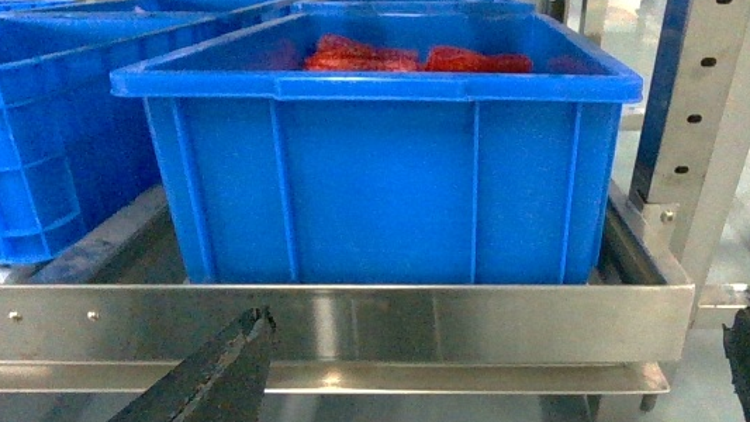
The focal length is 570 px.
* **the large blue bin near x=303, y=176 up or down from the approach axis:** down
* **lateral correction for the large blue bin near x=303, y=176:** left
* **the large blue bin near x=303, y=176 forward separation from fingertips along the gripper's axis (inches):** 10.6
